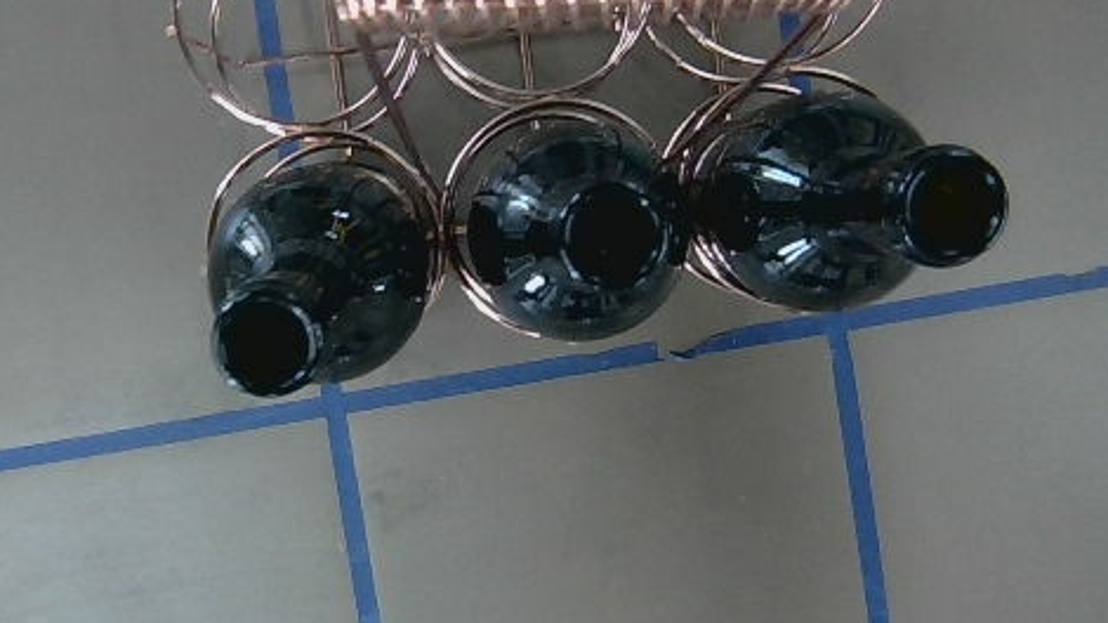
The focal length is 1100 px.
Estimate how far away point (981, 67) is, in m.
0.503
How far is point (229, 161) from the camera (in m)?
0.508
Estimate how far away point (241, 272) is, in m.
0.339
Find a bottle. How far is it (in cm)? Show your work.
Position in the image: (823, 199)
Edge pixels: (844, 90), (851, 304)
Size in the image = √((851 - 844)² + (304 - 90)²) = 214 px
Real size ≈ 6.7 cm
Depth = focal length · real size / size in the image = 1100 · 6.7 / 214 = 34.4 cm
